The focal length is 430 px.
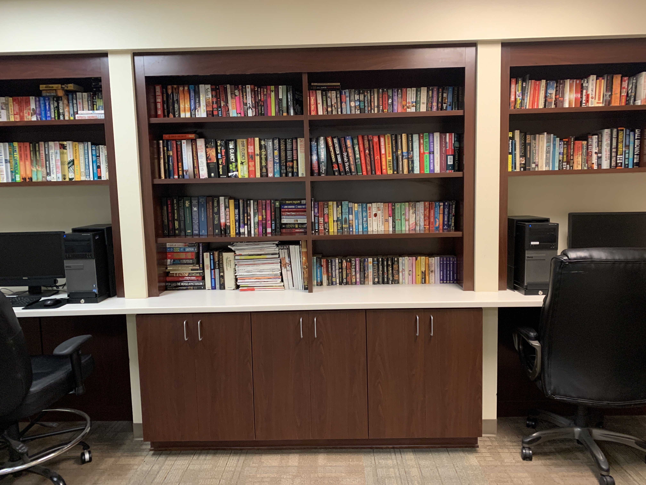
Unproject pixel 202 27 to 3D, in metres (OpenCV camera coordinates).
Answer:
(-0.64, -1.13, 2.29)

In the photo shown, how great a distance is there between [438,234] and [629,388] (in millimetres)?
1148

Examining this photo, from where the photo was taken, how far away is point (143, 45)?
7.55 feet

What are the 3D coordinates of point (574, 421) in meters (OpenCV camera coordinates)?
(1.33, 0.95, 2.31)

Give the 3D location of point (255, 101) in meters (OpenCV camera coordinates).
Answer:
(-0.39, -0.81, 2.51)

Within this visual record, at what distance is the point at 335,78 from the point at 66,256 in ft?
6.03

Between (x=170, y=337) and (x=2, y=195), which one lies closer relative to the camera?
(x=170, y=337)

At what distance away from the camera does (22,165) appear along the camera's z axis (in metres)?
2.54

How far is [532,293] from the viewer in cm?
240

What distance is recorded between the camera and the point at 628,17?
224cm

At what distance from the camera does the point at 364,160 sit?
257cm

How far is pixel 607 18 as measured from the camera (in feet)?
7.37

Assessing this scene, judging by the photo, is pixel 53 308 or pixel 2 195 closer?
pixel 53 308

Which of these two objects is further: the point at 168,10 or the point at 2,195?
the point at 2,195

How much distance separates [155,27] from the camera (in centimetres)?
229

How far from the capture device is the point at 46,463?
233 cm

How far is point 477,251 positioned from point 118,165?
2.06 m

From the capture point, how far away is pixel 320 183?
9.20 ft

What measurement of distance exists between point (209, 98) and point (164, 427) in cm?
183

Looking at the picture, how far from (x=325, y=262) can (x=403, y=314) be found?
63cm

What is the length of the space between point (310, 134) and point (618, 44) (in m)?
1.76
